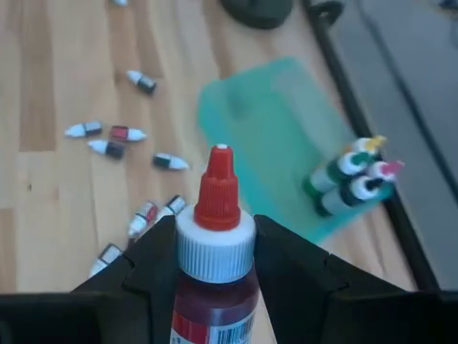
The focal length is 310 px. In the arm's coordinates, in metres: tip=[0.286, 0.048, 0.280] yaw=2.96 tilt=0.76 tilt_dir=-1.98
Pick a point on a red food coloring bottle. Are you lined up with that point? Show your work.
Red food coloring bottle: at (212, 249)
Spot straight below the gripper: (215, 226)
Offset right in the picture ≈ -0.005 m
Offset up in the picture ≈ -0.010 m
Picture right, in the arm's axes = (cos(yaw), sin(yaw)) = (cos(2.96), sin(2.96)) = (-0.984, 0.181)
Picture up, in the arm's axes = (-sin(yaw), cos(yaw)) = (-0.181, -0.984)
Move = offset right × picture right + offset up × picture up = -0.005 × (-0.984, 0.181) + (-0.010) × (-0.181, -0.984) = (0.007, 0.009) m
Target = tip + move = (0.286, 0.048) + (0.007, 0.009) = (0.293, 0.057) m
Length of the move = √(0.007² + 0.009²) = 0.011 m
Lined up (within 0.02 m)? 0.011 < 0.02, so yes
